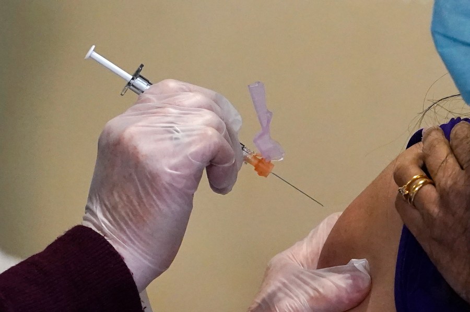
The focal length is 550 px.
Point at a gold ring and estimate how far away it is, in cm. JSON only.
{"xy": [413, 187], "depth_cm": 28.1}
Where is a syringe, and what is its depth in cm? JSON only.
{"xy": [145, 83], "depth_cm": 36.0}
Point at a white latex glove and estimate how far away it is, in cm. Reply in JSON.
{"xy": [161, 172], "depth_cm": 31.7}
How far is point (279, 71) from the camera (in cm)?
53.1
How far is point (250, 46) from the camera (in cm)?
53.8
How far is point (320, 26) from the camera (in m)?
0.515
